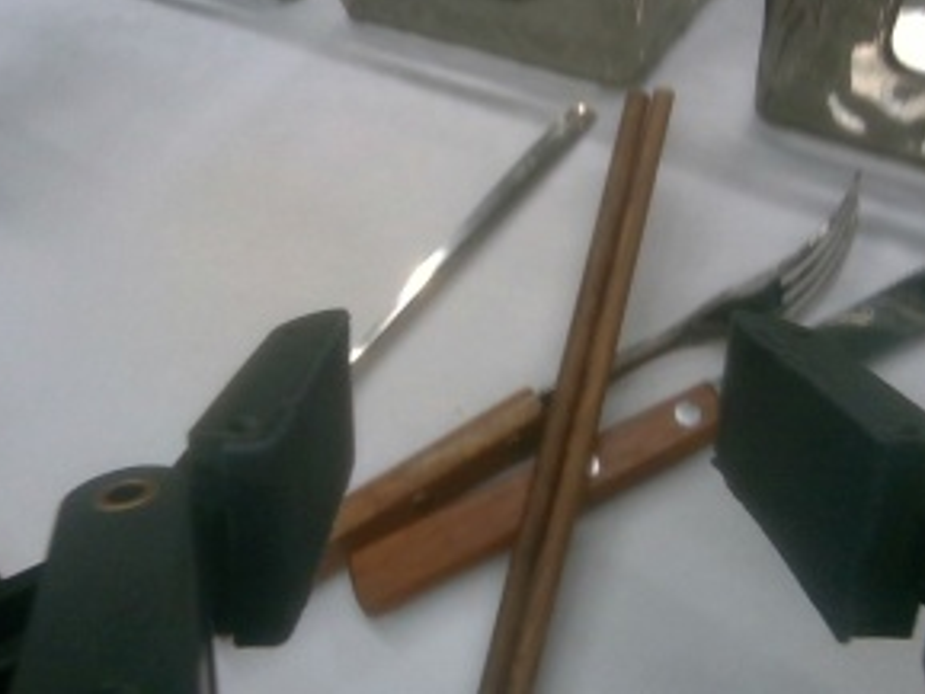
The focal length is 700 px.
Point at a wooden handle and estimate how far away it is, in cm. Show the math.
Pixel: (491, 442)
Edges: (413, 457), (441, 504)
Apparent size = √((441 - 413)² + (504 - 457)²) = 55 px
Physical size ≈ 1.4 cm
Distance from the camera = focal length · physical size / apparent size = 700 · 1.4 / 55 = 17.8 cm
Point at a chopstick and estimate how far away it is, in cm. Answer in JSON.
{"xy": [622, 219], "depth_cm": 19.0}
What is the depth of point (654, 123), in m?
0.201
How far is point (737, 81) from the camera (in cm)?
23.5
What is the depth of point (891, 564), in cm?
7.2
